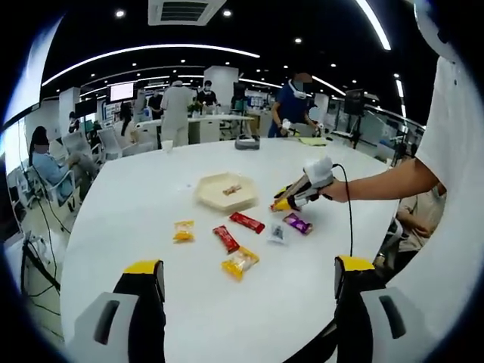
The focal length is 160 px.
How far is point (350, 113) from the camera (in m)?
1.66
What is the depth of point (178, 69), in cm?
467.6
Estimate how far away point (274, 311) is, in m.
0.22
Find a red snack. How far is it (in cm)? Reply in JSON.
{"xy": [237, 217], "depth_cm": 43.5}
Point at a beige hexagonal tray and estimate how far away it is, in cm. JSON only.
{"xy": [209, 192], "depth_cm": 54.8}
